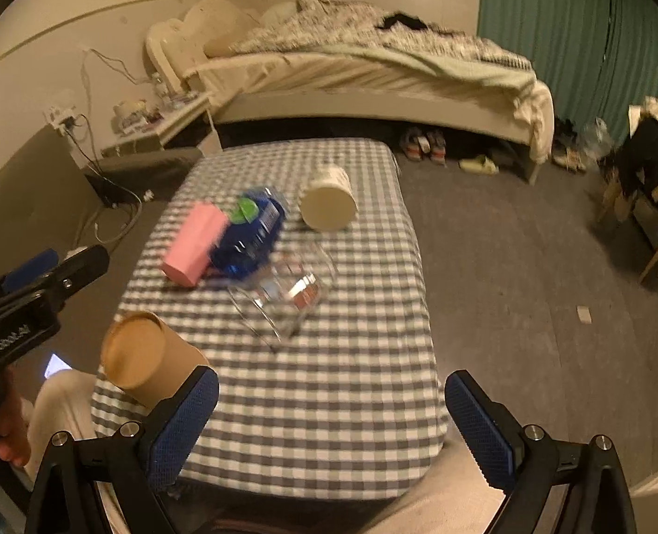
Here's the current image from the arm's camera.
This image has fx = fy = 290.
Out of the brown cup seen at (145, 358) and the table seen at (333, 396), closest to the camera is the brown cup.
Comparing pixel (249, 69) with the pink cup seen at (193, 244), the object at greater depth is pixel (249, 69).
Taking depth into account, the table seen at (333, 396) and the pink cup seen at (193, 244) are 0.234 metres apart.
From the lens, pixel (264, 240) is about 0.321 metres away.
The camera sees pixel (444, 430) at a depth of 0.220 metres.
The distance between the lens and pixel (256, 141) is 1.666 metres.
